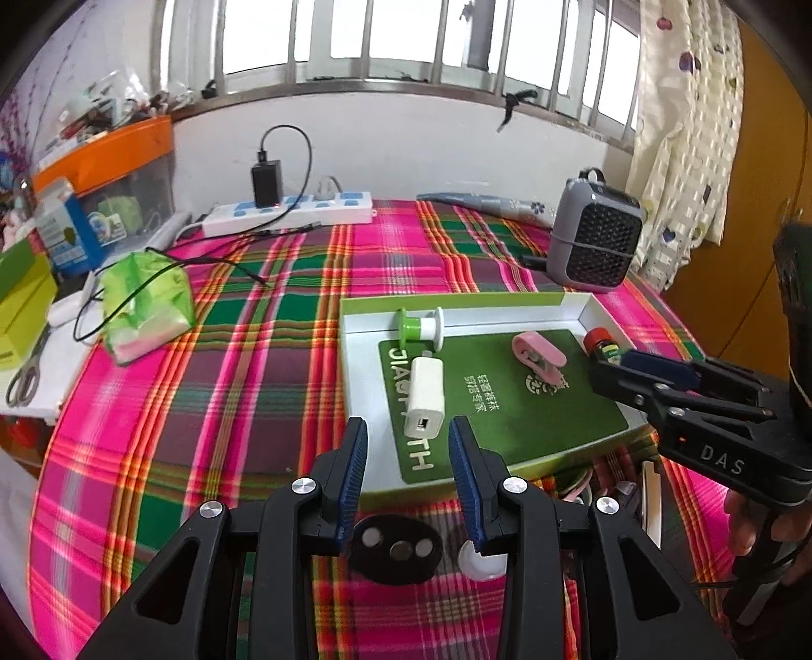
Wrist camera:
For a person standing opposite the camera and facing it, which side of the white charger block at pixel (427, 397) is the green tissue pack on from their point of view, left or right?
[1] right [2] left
[1] right
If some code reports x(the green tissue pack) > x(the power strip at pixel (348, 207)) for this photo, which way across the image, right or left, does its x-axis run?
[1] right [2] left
[2] left
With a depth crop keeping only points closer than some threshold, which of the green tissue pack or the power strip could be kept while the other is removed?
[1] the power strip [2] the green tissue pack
[2] the green tissue pack
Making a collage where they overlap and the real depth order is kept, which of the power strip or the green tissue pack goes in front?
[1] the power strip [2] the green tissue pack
[2] the green tissue pack
